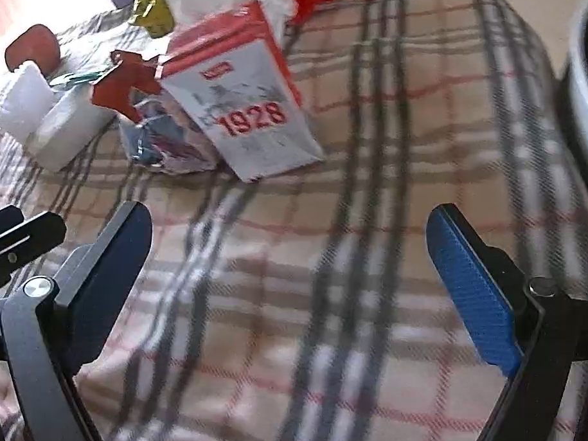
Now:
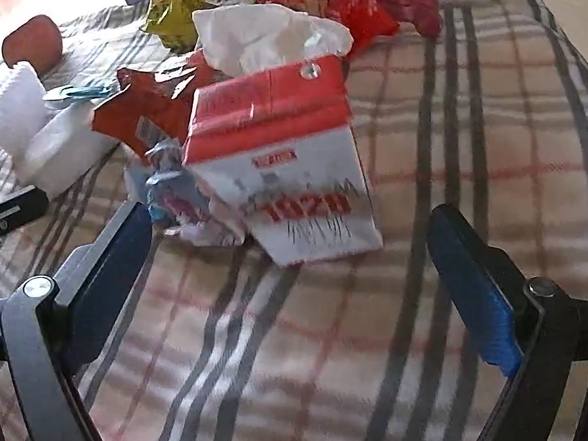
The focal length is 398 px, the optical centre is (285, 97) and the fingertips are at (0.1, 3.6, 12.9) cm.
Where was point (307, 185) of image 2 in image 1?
[248, 97]
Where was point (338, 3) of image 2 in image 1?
out of view
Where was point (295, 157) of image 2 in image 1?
[231, 67]
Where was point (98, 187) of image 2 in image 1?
[99, 153]
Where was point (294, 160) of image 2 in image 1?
[231, 71]
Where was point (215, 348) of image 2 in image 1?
[192, 249]
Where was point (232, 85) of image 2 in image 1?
[190, 29]
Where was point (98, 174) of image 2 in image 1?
[99, 142]
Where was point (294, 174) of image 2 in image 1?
[234, 85]
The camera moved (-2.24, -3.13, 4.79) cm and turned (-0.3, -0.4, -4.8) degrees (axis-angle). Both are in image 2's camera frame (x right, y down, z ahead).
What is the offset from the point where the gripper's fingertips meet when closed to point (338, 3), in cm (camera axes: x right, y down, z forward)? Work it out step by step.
Match in image 1: out of view, so can't triangulate
Depth by eye ≈ 21.5 cm
Right of the camera ≈ 3.0 cm
Down from the camera ≈ -5.2 cm
Offset = (right, down, depth) − fingertips = (3.0, -5.2, 21.5) − (0.1, 3.6, 12.9) = (2.9, -8.8, 8.6) cm
Would the fingertips close on that exact spot? no
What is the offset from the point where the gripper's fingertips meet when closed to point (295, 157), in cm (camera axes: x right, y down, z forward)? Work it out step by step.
Match in image 1: (231, 67)
Lens distortion: small
With the camera's turn undone = (231, 67) rotated by (0.3, 0.4, 4.8) degrees = (237, 61)
Parallax in y = 61 − 157 = -96 px
Pixels from centre = 61 − 97 = -36 px
Depth = (focal length × move down − pixels from centre × move ahead) ÷ parallax = (398 × (-3.13) − (-36) × 4.79) ÷ (-96) = (-1245.74 − (-172.44)) ÷ (-96) = -1073.3 ÷ (-96) = 11.2 cm
Right of the camera = (x − centre x) × depth ÷ focal length = (295 − 285) × 11.2 ÷ 398 = 0.3 cm
Down from the camera = (y − centre y) × depth ÷ focal length = (157 − 97) × 11.2 ÷ 398 = 1.7 cm
Offset = (right, down, depth) − fingertips = (0.3, 1.7, 11.2) − (0.1, 3.6, 12.9) = (0.2, -1.9, -1.7) cm
Would the fingertips close on that exact spot? no
